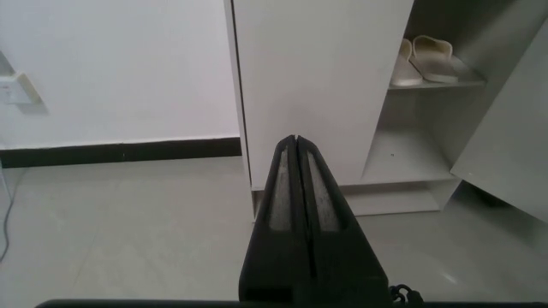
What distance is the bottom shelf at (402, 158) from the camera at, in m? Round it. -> Approx. 0.78 meters.
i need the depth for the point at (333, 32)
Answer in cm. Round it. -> Approx. 45 centimeters.
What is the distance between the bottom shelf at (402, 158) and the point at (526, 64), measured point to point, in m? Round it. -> Approx. 0.33 meters.
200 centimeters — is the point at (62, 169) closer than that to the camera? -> Yes.
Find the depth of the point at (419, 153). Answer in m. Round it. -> Approx. 0.79 meters.
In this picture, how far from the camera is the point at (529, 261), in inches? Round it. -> Approx. 29 inches.
